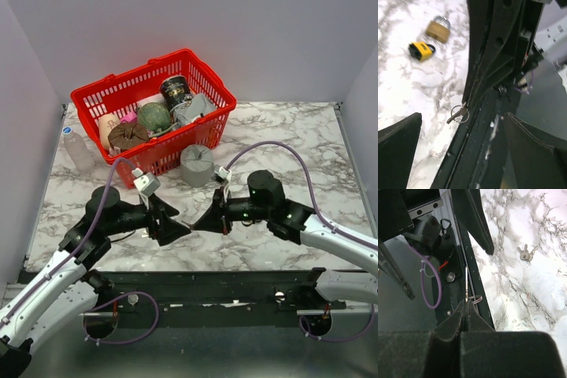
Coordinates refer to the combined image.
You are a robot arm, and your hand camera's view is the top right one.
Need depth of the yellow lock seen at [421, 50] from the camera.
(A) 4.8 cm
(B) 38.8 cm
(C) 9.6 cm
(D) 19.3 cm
(B)
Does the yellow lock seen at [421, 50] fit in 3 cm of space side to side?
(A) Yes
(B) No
(B)
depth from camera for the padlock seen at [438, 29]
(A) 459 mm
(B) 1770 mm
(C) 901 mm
(A)
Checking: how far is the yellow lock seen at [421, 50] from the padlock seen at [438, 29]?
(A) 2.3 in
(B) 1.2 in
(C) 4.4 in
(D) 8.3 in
(C)
